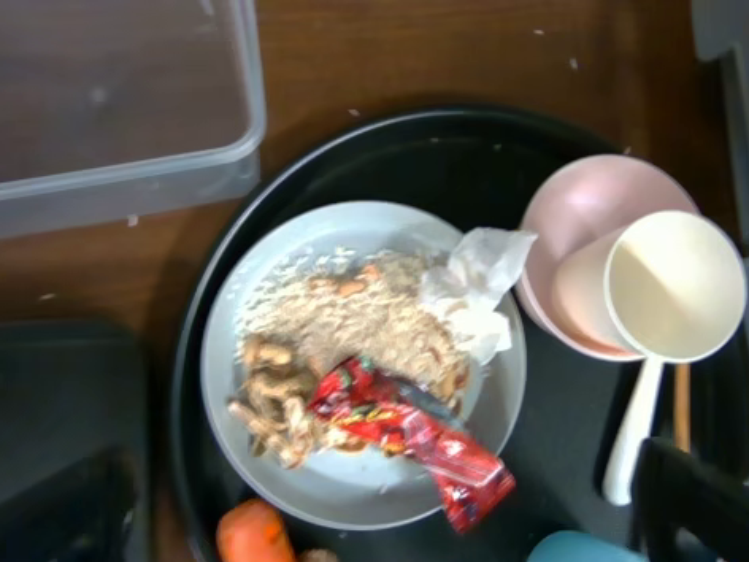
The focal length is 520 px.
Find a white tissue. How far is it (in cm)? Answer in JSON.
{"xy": [462, 286], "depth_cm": 28.9}
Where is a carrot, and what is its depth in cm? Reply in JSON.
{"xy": [254, 548], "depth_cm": 26.3}
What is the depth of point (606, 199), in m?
0.329
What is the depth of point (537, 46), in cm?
36.4
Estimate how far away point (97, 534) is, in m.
0.084
